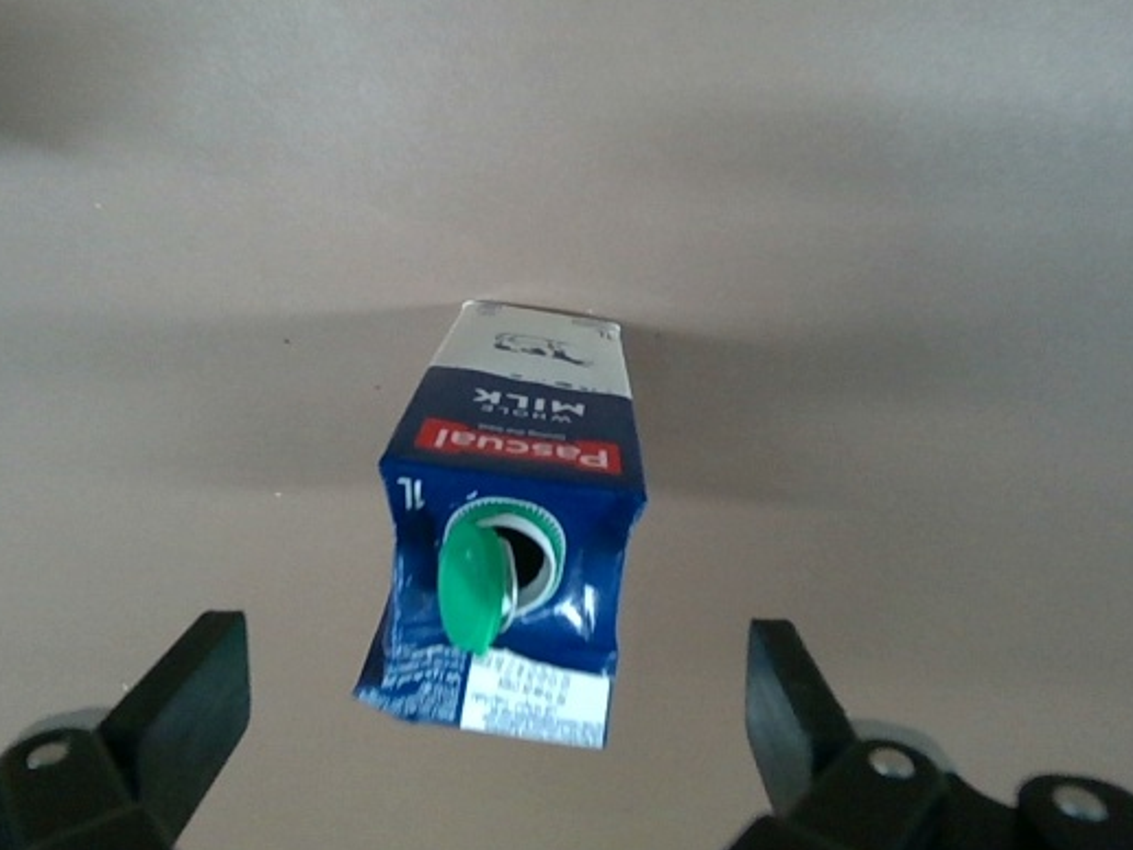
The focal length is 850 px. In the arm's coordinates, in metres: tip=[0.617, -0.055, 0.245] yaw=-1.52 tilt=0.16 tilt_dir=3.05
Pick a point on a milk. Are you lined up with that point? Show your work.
Milk: at (500, 531)
Going straight down, the gripper lands at: (516, 534)
Gap right in the image ≈ -0.005 m
Gap up in the image ≈ 0.000 m
Image right, in the arm's axes = (cos(yaw), sin(yaw)) = (cos(-1.52), sin(-1.52)) = (0.051, -0.999)
Image up, in the arm's axes = (-sin(yaw), cos(yaw)) = (0.999, 0.051)
Move = gap right * image right + gap up * image up = -0.005 * (0.051, -0.999) + 0.000 * (0.999, 0.051) = (0.000, 0.005) m
New position = tip + move = (0.617, -0.055) + (0.000, 0.005) = (0.617, -0.050) m
Distance to move = sqrt(0.000^2 + 0.005^2) = 0.005 m
Lined up (within 0.02 m)? 0.005 < 0.02, so yes
